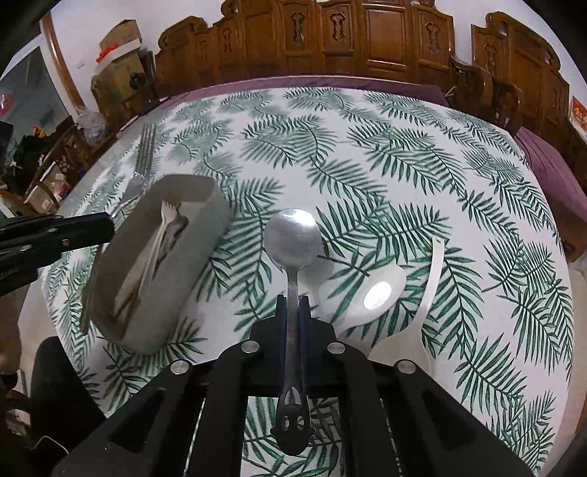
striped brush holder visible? Nope
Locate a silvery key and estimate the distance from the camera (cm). I'd need a view that shows the silvery key, and this one doesn't.
Okay, the surface at (247, 79) versus the white plastic spoon at (371, 294): which one's closer to the camera? Reply in plain English. The nearer to the camera, of the surface at (247, 79) and the white plastic spoon at (371, 294), is the white plastic spoon at (371, 294).
